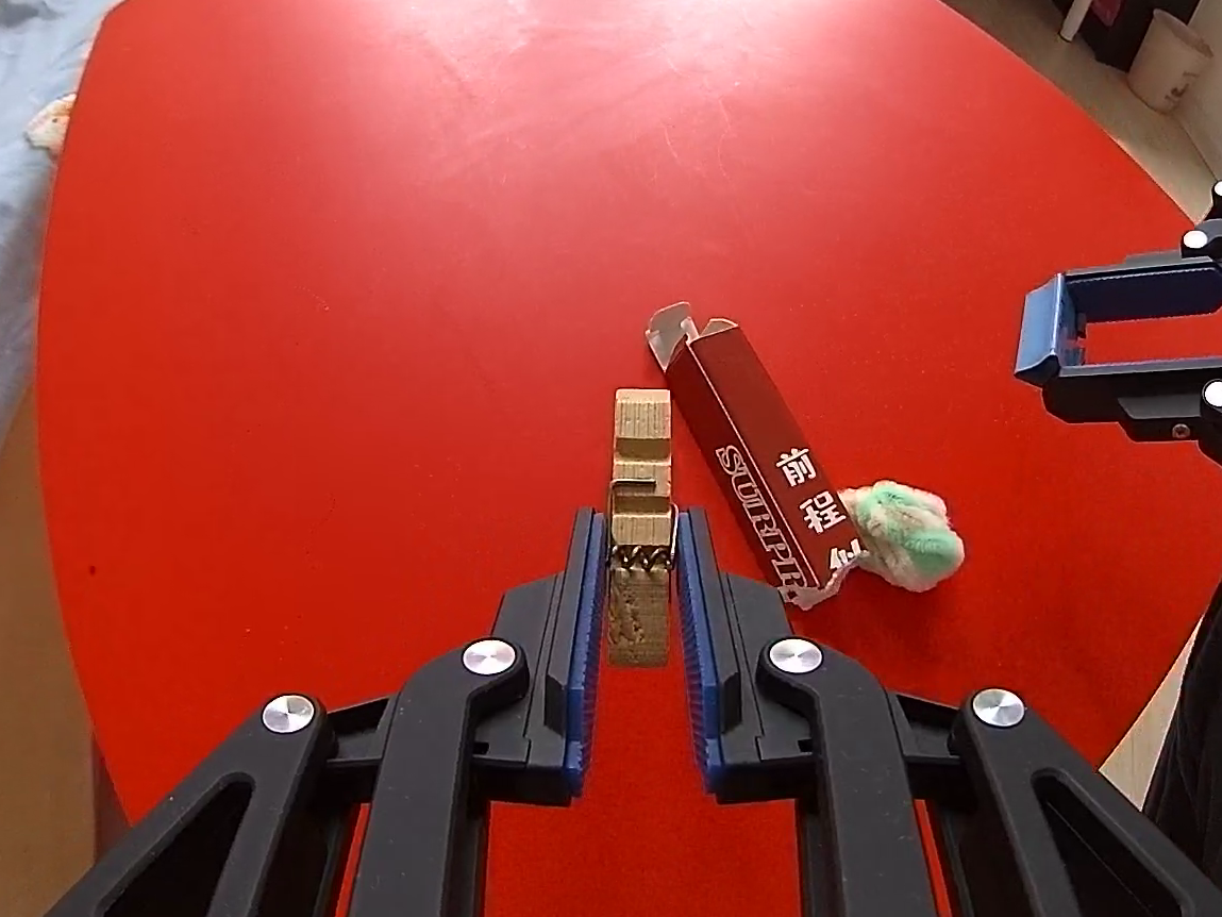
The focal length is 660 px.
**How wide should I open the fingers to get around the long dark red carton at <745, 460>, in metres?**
0.025 metres

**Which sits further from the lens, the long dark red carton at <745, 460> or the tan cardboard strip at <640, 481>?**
The long dark red carton

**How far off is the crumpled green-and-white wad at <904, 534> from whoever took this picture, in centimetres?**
15.5 centimetres

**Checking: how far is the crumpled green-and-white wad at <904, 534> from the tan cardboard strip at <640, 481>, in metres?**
0.076 metres

